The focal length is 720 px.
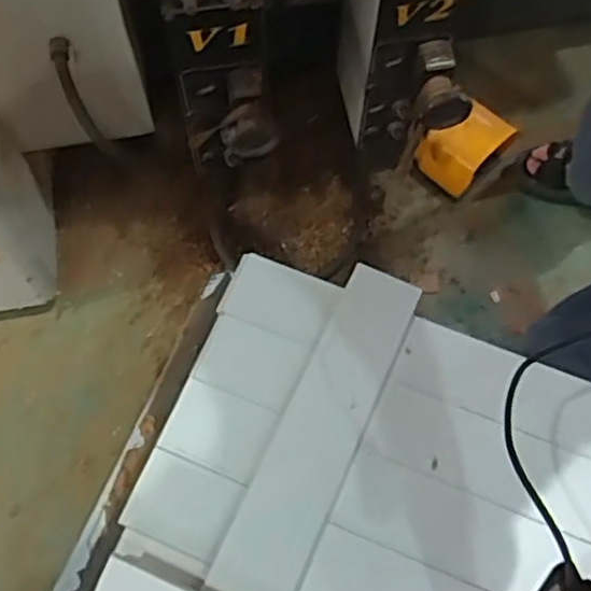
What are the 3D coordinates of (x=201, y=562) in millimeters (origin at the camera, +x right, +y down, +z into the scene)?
(-89, 254, 707)

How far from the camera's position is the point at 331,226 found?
127.2 cm

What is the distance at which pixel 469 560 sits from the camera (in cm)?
71.5

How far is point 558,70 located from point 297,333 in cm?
96.6

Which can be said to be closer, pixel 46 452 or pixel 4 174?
pixel 4 174

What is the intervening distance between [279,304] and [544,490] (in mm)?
336

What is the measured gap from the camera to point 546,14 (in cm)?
131.3

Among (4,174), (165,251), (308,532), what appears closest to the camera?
(308,532)

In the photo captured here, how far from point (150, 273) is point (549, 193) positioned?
739 millimetres

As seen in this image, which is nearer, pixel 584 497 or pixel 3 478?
pixel 584 497

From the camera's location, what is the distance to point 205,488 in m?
0.737

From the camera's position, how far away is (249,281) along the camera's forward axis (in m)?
0.815

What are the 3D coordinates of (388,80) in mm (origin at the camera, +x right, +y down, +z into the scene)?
(141, -327, 1067)

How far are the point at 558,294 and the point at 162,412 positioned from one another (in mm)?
686

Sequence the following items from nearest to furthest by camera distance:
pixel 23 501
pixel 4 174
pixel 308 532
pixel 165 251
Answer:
1. pixel 308 532
2. pixel 4 174
3. pixel 23 501
4. pixel 165 251

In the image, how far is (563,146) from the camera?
1229mm

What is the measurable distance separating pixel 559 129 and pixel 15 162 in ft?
3.076

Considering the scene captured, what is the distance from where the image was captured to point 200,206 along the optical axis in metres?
1.272

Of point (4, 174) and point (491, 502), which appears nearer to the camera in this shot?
point (491, 502)

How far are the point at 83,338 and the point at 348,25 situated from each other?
0.677m

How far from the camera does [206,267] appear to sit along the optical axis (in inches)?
48.87

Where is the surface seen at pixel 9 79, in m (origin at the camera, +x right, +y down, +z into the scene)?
(-0.433, -0.327, 1.067)

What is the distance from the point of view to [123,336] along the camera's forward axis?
3.913ft
